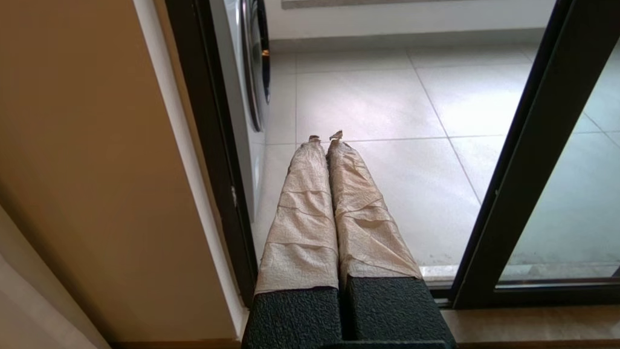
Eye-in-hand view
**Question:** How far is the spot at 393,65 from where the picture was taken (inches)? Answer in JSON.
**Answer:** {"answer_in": 80.2}

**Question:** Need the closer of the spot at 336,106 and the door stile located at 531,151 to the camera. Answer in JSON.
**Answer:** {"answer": "door stile located at 531,151"}

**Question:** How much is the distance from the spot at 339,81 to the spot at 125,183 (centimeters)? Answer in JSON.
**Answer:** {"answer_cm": 156.1}

